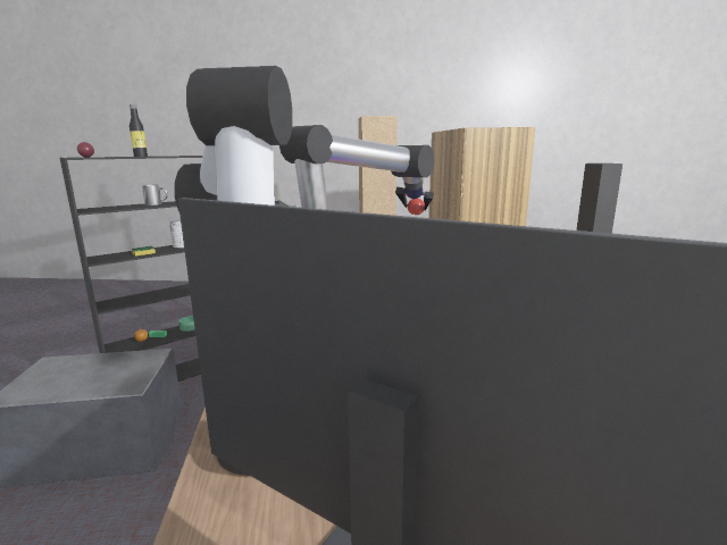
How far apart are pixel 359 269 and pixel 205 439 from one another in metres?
0.545

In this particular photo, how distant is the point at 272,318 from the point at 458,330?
203 millimetres

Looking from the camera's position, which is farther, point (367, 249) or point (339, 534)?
point (339, 534)

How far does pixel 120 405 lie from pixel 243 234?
147.3 cm

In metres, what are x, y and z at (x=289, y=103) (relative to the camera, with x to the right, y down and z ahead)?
(-0.111, -0.253, 0.630)

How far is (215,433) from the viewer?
552 millimetres

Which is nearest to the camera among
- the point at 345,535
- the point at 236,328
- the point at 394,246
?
the point at 394,246

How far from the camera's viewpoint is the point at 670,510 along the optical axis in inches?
10.55

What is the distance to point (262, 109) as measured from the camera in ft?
1.808

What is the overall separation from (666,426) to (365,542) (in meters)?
0.282

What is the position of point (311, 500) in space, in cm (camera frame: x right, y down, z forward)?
(-5.8, 25.6, 47.2)

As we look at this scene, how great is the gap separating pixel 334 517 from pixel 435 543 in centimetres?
12.3

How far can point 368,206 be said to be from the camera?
227.4 cm

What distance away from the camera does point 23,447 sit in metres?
1.550

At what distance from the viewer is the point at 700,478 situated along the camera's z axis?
254mm

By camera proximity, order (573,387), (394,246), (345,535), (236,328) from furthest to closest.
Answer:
(345,535), (236,328), (394,246), (573,387)

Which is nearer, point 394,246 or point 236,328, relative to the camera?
point 394,246

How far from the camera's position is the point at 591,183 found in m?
2.016

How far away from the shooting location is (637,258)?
0.245m

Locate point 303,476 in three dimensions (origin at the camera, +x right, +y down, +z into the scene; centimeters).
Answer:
(-6.7, 22.8, 47.0)

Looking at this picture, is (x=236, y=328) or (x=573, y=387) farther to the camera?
(x=236, y=328)

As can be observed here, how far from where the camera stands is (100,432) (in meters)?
1.576

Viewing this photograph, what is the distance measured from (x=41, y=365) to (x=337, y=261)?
6.541 ft
